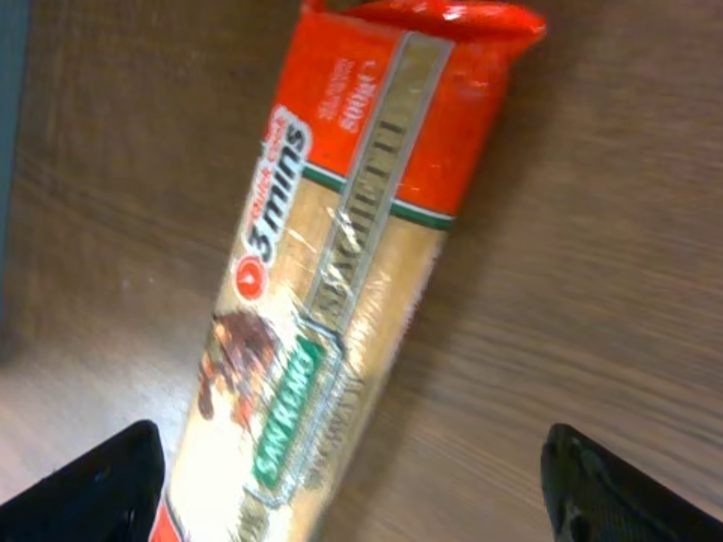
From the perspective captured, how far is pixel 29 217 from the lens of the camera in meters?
0.345

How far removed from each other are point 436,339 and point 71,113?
0.921ft

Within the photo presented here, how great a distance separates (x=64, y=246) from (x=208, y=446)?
200 mm

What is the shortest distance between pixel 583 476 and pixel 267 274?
13.4cm

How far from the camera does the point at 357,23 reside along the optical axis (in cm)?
16.5

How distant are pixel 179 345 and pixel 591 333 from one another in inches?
8.19

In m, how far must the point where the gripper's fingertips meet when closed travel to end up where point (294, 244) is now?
0.098

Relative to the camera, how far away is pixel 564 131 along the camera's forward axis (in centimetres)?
16.6

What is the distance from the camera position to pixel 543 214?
0.562ft

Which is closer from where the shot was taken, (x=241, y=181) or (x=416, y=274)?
(x=416, y=274)

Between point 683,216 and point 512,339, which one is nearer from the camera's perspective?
point 683,216

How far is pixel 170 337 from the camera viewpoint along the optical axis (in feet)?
0.898

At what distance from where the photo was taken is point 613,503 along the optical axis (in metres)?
0.071

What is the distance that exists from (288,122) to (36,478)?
0.354 metres

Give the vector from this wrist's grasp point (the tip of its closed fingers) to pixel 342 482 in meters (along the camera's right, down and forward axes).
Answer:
(-0.006, 0.060, 0.124)

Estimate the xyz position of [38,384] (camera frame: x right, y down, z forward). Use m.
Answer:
(-0.238, 0.084, 0.352)

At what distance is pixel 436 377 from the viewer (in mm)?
194

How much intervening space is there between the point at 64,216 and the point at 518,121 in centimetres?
29.7

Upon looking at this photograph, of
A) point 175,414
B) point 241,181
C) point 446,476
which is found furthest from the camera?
point 175,414

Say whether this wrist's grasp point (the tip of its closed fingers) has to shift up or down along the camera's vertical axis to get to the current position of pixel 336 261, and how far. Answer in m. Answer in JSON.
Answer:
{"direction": "up", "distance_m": 0.038}

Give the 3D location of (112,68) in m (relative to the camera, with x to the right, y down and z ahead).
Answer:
(-0.150, -0.122, 0.288)

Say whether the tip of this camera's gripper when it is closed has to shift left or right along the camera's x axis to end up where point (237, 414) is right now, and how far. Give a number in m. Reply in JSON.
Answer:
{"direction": "left", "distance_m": 0.048}

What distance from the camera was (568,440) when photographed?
0.280 ft

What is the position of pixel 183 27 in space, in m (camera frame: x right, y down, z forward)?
(-0.095, -0.129, 0.256)

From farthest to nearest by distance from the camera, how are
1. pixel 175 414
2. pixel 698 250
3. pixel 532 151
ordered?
1. pixel 175 414
2. pixel 532 151
3. pixel 698 250

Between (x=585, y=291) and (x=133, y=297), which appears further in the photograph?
(x=133, y=297)

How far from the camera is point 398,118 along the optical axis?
157 millimetres
